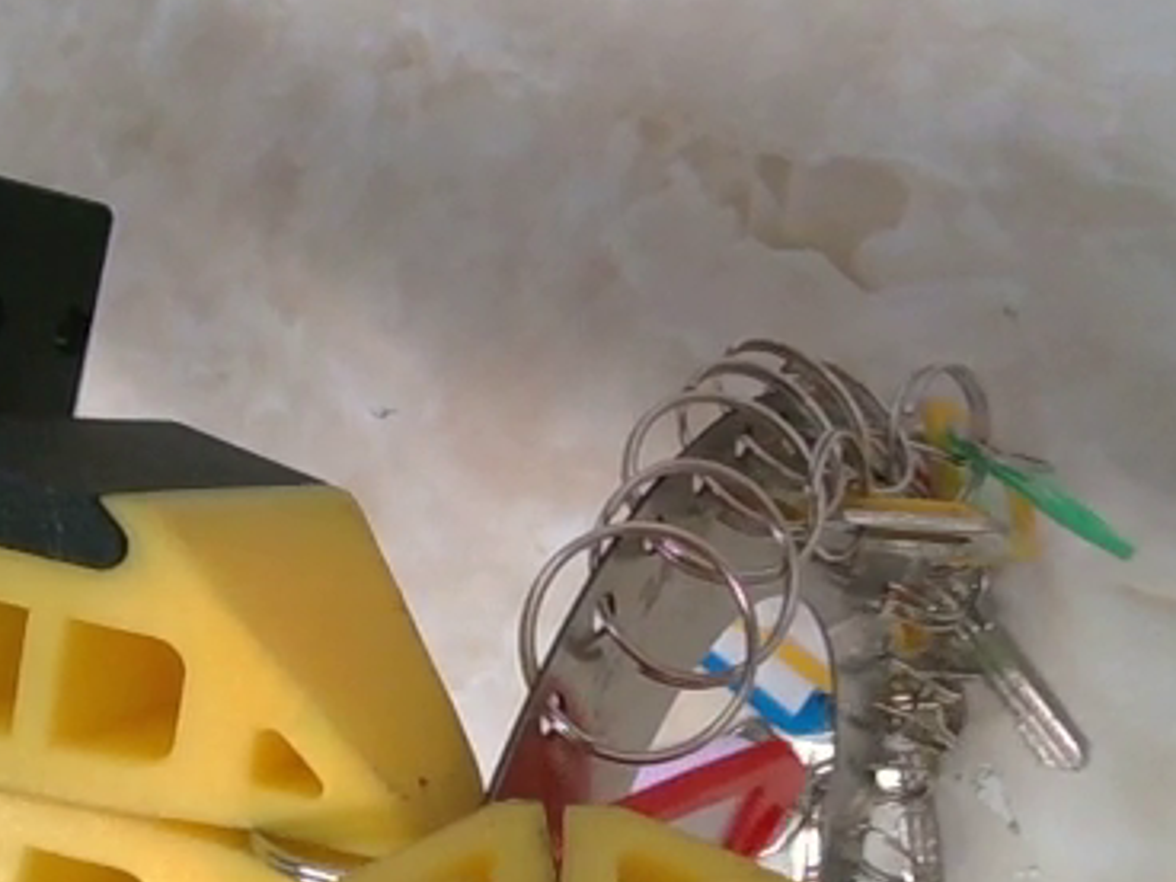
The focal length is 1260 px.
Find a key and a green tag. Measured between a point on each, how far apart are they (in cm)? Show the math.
Key: at (992, 647), depth ≈ 23.7 cm
Green tag: at (1027, 480), depth ≈ 24.3 cm
Gap in the image plane ≈ 3.2 cm
Depth gap = 24.3 − 23.7 = 0.6 cm
Straight-line distance = √(gap in the image plane² + depth gap²) = √(3.2² + 0.6²) = 3.3 cm
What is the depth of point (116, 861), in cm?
10.2
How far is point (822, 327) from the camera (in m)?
0.28
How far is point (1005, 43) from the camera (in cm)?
27.1
